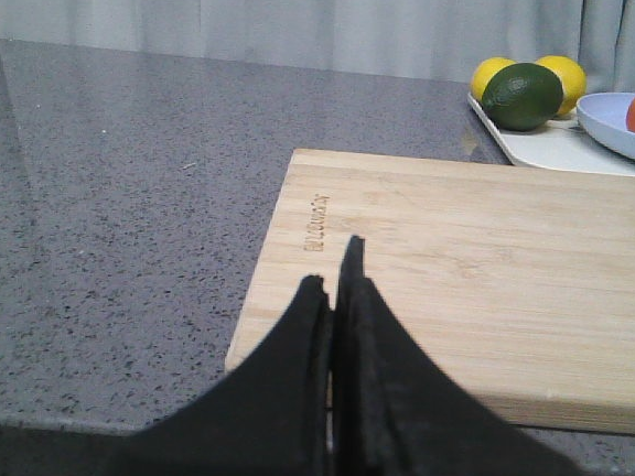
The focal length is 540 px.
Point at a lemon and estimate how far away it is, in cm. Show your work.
Position in the image: (490, 63)
Opposite edges: (471, 91), (502, 57)
Apparent size = sqrt((502 - 471)^2 + (91 - 57)^2) = 46 px
Physical size: about 5.3 cm
Distance = focal length * physical size / apparent size = 540 * 5.3 / 46 = 62.2 cm
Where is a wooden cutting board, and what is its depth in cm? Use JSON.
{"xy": [544, 283], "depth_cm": 26.5}
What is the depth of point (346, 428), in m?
0.089
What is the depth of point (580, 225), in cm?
32.8
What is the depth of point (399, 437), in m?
0.063
